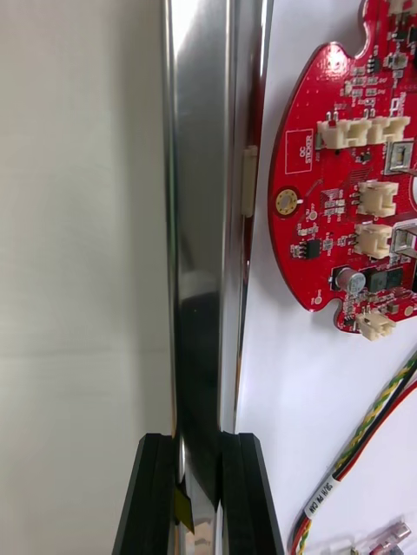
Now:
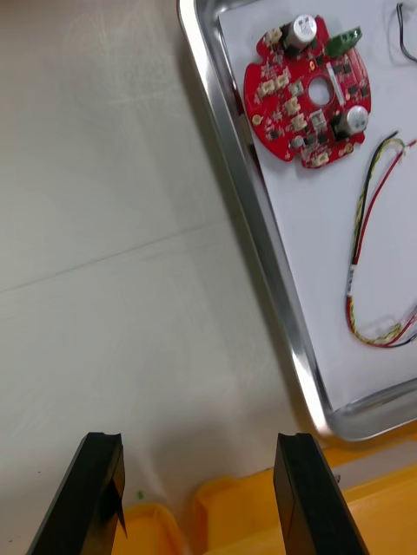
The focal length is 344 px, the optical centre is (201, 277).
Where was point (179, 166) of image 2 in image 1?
out of view
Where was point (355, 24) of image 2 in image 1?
out of view
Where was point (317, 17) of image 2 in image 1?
out of view
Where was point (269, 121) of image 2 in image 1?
moved
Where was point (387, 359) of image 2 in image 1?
out of view
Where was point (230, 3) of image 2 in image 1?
out of view
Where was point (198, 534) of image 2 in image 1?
out of view
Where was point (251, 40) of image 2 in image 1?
out of view
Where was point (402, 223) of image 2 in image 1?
out of view
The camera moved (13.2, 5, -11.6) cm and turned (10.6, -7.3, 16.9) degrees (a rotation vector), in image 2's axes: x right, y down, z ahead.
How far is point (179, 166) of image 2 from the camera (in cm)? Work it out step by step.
Match in image 1: out of view, so can't triangulate
Depth ≈ 23.7 cm
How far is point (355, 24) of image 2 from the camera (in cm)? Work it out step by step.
Match in image 1: out of view, so can't triangulate
Depth ≈ 23.2 cm
